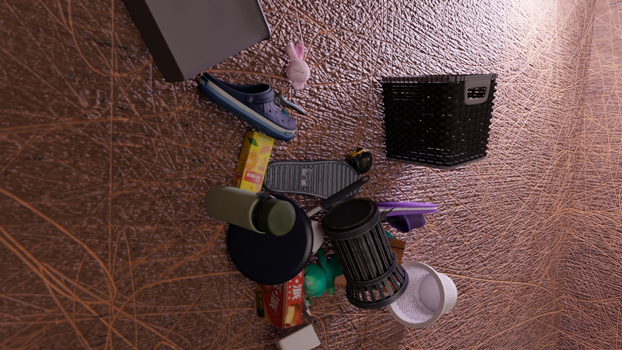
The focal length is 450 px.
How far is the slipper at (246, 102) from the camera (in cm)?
94.9
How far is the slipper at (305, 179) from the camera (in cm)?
110.4
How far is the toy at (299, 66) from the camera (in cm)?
105.9
